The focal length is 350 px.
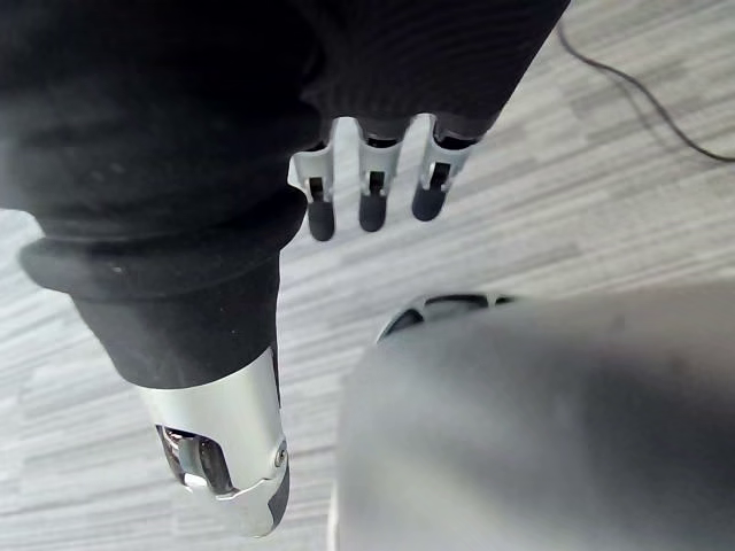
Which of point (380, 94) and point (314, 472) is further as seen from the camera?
point (314, 472)

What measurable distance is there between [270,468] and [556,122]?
71.9cm

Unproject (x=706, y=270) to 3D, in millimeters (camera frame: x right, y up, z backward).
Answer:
(491, 26, -482)

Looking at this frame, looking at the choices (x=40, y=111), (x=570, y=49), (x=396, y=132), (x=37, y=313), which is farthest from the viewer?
(x=37, y=313)

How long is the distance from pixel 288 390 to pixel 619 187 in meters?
0.636

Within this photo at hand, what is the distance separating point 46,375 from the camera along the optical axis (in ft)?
2.593

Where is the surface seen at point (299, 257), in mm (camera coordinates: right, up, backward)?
(-116, 61, -677)

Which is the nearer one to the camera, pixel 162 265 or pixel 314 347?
pixel 162 265

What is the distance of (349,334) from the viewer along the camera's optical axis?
0.604 m

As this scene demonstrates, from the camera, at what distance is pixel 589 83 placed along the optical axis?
60.6 centimetres

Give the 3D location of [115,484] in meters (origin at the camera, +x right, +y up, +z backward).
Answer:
(-0.468, -0.378, -0.664)

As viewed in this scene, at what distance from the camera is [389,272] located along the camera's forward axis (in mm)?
615

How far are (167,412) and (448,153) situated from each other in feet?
0.422

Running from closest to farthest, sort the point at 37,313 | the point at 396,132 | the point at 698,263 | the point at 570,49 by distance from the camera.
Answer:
the point at 396,132 < the point at 698,263 < the point at 570,49 < the point at 37,313

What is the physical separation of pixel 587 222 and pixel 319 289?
1.496 ft

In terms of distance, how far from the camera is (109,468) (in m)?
0.677

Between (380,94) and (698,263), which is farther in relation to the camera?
(698,263)

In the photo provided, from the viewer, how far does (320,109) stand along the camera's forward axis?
6.6 cm

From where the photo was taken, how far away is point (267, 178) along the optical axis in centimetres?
5.7

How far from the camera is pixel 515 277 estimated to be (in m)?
0.552

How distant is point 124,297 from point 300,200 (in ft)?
0.111

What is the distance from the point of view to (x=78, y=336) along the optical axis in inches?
31.26

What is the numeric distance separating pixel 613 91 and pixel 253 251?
0.775 m
